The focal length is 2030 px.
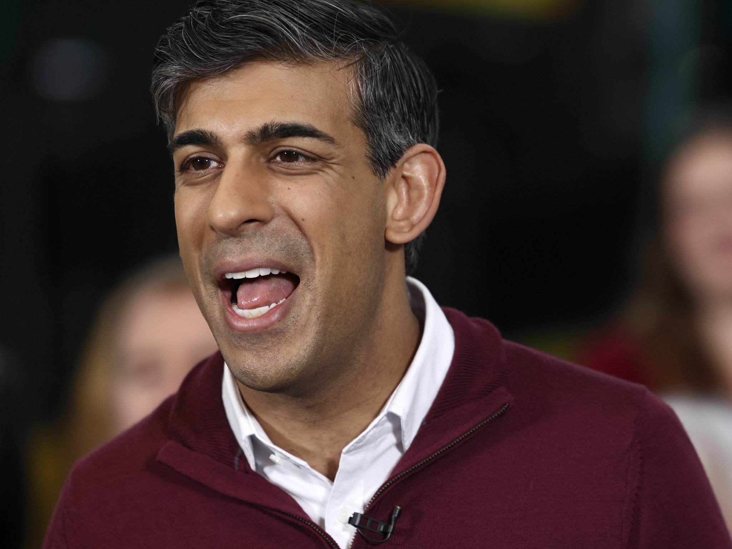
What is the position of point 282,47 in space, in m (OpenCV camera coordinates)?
(-0.11, -0.31, 2.77)

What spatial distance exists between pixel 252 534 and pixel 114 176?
5475 mm

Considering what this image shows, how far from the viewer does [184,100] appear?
292 cm

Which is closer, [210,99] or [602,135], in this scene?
[210,99]

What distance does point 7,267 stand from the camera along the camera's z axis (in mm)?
8119

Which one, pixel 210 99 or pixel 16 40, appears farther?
pixel 16 40

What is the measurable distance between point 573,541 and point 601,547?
4cm

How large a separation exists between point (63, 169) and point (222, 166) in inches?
212

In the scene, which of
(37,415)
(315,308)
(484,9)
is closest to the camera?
(315,308)

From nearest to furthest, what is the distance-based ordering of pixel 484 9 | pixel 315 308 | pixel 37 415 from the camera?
pixel 315 308 < pixel 37 415 < pixel 484 9

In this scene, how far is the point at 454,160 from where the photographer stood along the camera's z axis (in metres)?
10.2

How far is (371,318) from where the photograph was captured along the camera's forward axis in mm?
2987

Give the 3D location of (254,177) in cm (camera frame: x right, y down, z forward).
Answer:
(-15, -13, 276)

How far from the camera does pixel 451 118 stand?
1007 cm

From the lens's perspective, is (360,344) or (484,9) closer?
(360,344)

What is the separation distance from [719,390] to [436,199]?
11.4 ft

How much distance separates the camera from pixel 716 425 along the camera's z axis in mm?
5158

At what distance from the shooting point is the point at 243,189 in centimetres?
272

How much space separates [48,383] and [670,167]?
9.37 ft

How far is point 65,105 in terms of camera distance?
8.33m

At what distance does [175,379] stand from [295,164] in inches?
109

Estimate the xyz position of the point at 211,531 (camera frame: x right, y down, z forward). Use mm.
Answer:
(-224, 373, 2938)

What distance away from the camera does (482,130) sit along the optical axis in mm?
10241
